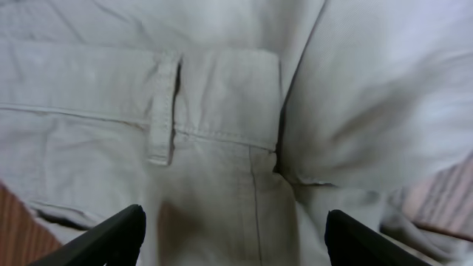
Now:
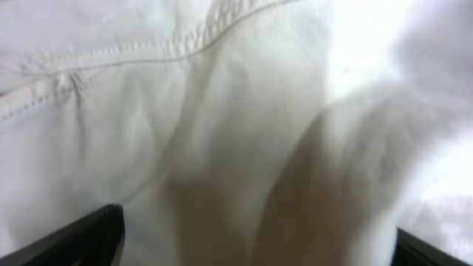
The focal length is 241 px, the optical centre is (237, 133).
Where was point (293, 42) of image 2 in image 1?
out of view
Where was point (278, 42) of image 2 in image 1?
out of view
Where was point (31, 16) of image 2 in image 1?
out of view
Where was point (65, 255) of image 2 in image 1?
on the gripper
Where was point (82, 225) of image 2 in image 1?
on the gripper
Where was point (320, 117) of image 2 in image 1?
out of view
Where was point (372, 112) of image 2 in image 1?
out of view
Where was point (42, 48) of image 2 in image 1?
out of view
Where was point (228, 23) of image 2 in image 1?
out of view
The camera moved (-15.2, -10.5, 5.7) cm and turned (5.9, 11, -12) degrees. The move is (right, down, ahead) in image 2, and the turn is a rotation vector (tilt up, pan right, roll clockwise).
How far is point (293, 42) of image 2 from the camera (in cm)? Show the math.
In image 1: out of view, so can't triangulate
Depth: about 10.6 cm
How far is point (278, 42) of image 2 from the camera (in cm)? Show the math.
In image 1: out of view, so can't triangulate
Depth: about 10.6 cm
